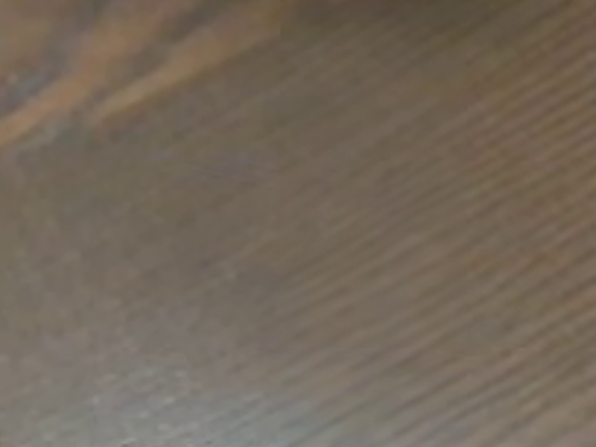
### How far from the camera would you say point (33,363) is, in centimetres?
27.0

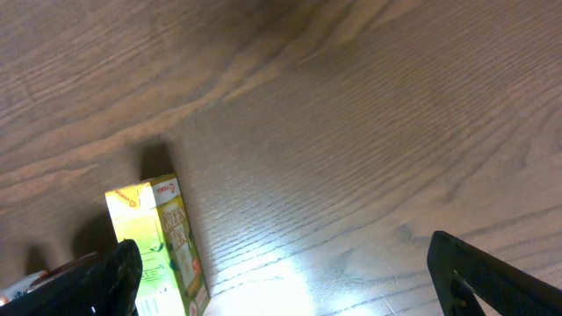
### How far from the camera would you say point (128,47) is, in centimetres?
26.9

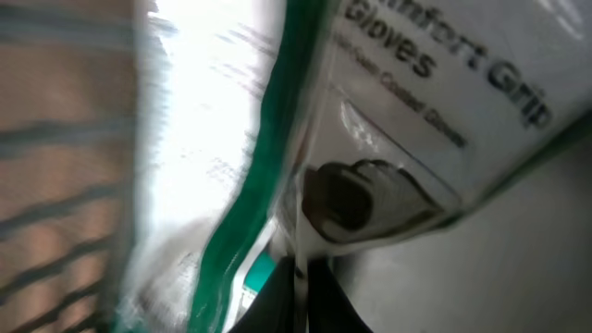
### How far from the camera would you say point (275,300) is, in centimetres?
6.7

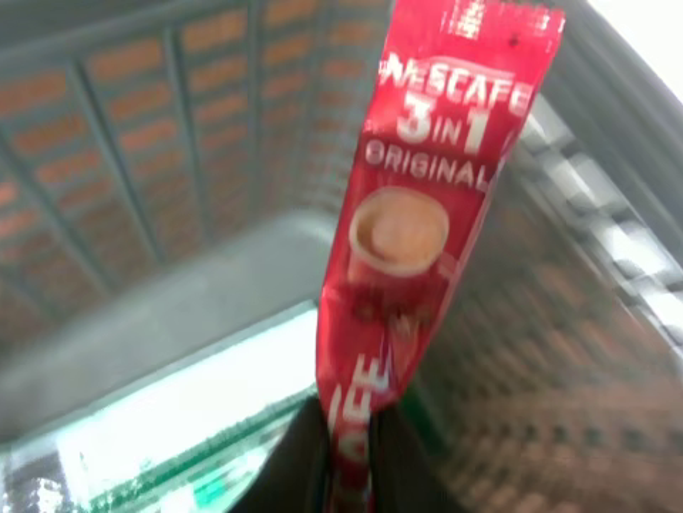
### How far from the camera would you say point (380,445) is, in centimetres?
7.1

